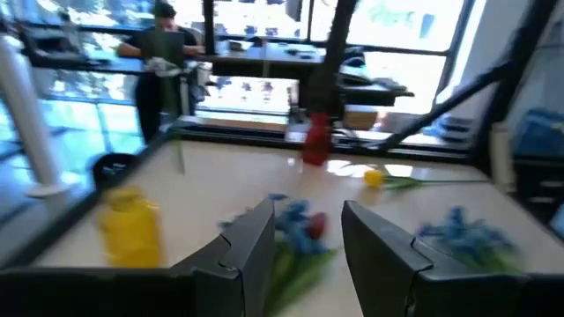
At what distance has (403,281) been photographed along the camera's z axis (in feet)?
0.202

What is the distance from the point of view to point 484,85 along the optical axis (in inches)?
21.30

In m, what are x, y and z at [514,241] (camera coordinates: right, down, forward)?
(0.350, 0.122, 0.430)

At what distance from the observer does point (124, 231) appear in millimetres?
280

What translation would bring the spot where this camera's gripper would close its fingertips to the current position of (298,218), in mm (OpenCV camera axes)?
(7, 53, 247)

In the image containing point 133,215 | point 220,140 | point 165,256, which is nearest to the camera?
point 133,215

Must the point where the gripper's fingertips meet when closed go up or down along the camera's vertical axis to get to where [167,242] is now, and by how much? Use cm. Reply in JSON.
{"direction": "down", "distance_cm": 8.5}

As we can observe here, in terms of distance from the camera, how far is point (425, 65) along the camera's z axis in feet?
10.294

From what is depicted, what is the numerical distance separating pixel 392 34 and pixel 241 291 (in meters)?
3.553

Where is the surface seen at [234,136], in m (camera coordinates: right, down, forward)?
(-0.116, -0.059, 0.664)

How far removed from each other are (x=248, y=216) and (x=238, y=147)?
56.0 cm

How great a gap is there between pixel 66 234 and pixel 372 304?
1.367ft

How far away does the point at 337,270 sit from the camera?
350mm

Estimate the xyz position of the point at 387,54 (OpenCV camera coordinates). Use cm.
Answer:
(113.9, -119.1, 315.0)

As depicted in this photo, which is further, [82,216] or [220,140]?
[220,140]

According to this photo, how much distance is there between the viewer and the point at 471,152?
0.638 meters

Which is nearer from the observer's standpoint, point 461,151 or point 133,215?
point 133,215

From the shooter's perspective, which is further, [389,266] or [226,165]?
[226,165]

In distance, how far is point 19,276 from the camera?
35 mm

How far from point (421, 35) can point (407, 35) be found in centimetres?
14.6

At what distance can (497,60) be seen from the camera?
1.797ft

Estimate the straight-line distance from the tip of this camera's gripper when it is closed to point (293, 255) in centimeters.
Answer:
24.3

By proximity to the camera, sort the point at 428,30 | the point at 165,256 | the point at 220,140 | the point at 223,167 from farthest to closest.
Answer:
the point at 428,30 > the point at 220,140 > the point at 223,167 > the point at 165,256

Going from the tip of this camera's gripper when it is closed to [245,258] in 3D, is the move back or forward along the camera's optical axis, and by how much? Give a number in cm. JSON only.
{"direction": "back", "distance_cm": 4.8}

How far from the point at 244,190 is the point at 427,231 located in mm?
287

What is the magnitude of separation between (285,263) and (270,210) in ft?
0.843

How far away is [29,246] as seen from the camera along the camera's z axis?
0.331m
